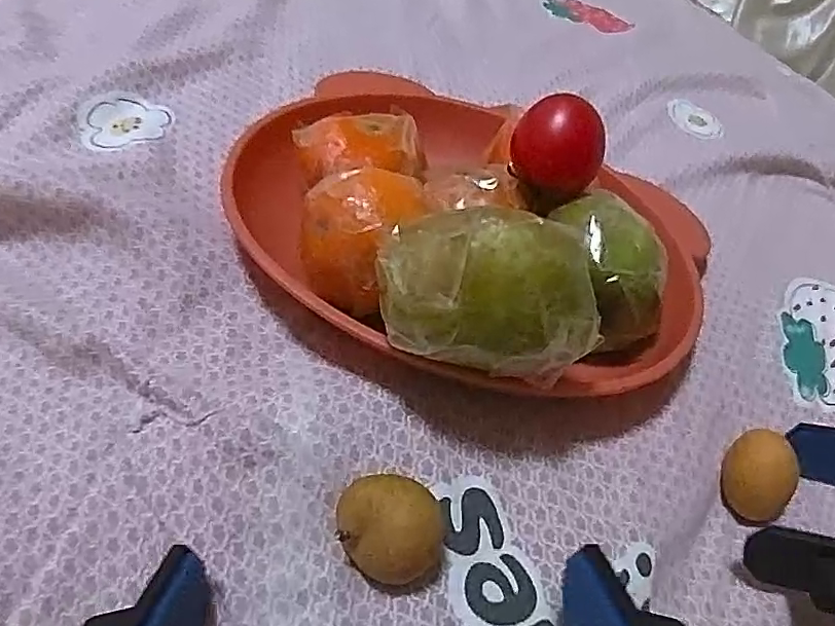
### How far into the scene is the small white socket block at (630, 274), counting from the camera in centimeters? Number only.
Not in frame.

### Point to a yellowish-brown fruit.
(391, 527)

